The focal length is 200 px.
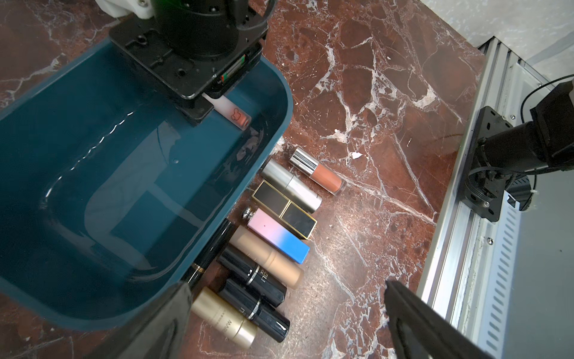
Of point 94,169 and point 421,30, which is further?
point 421,30

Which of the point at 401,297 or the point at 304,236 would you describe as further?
the point at 304,236

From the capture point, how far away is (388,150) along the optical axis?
303mm

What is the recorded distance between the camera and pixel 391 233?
0.268 m

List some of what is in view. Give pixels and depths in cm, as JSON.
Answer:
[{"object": "white lipstick", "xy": [232, 112], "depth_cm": 24.1}, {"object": "gold tube", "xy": [226, 323], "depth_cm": 18.2}]

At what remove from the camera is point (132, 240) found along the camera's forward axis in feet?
0.635

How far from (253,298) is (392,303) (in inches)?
5.63

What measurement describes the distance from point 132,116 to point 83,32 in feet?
0.395

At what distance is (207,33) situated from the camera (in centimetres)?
12.7

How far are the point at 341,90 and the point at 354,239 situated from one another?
0.680 ft

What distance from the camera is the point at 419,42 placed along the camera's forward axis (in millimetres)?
391

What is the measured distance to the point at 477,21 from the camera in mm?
458

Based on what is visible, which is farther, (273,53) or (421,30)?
(421,30)

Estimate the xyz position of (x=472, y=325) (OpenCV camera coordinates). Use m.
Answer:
(0.240, 0.178, 0.258)

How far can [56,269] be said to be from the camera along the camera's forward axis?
15.0 cm

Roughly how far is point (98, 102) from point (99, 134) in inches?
1.27

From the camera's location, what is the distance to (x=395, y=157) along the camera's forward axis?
30.2cm

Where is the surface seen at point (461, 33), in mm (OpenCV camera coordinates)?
(426, -328, 485)
